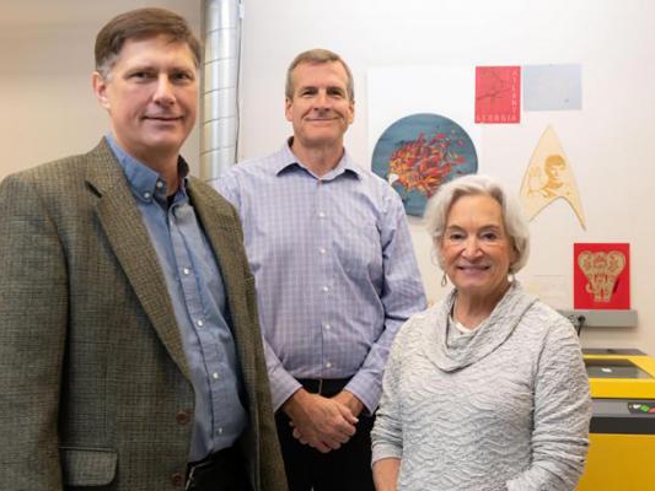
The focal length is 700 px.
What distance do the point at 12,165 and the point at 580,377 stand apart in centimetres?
238

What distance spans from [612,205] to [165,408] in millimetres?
1968

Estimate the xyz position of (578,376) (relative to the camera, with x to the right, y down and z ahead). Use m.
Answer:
(0.45, 0.24, 1.27)

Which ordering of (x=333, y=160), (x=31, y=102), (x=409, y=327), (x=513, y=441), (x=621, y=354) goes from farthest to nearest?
(x=31, y=102)
(x=621, y=354)
(x=333, y=160)
(x=409, y=327)
(x=513, y=441)

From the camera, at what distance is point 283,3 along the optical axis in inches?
103

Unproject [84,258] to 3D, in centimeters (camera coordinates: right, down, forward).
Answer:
(-36, 2, 104)

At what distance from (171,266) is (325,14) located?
1.72 metres

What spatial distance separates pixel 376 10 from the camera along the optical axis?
2586 mm

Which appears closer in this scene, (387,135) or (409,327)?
(409,327)

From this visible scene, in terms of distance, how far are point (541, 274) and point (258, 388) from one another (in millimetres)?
1531

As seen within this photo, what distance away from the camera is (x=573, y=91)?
8.28 ft

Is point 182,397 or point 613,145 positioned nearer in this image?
point 182,397

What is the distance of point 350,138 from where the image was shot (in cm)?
262

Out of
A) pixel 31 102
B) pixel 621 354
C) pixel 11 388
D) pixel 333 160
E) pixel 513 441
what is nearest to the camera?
pixel 11 388

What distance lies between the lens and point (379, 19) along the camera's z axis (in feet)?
8.49

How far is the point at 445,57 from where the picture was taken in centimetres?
257

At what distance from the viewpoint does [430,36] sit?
2578 millimetres

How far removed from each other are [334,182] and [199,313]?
0.75 meters

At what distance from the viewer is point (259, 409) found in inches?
53.1

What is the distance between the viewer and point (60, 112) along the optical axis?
277cm

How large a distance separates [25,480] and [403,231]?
1.15 meters

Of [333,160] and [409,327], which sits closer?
[409,327]

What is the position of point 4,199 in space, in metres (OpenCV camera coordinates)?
(-0.47, -0.07, 1.02)
